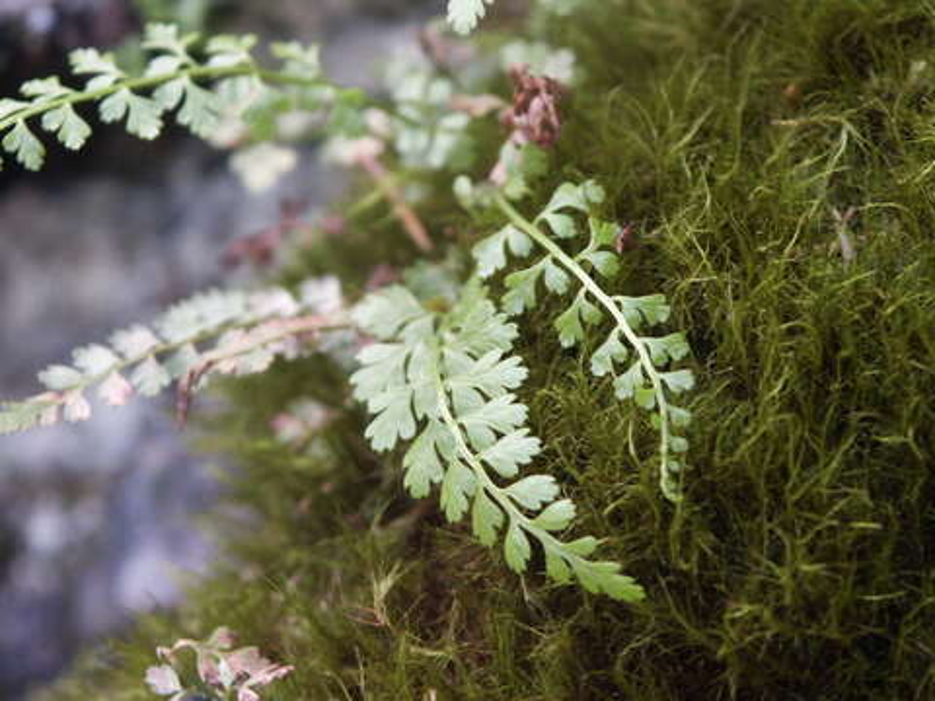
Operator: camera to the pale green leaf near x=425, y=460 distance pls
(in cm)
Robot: The pale green leaf near x=425, y=460 sits about 17.6 cm away.
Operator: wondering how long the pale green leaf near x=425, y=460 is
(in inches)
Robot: Probably 0.4 in.
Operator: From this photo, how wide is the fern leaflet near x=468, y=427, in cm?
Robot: It's about 2.0 cm across.
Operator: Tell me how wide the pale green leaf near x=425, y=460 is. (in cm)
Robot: roughly 0.5 cm
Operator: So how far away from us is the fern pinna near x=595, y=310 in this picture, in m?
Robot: About 0.180 m.
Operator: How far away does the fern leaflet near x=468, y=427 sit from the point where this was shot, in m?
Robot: Maybe 0.177 m.
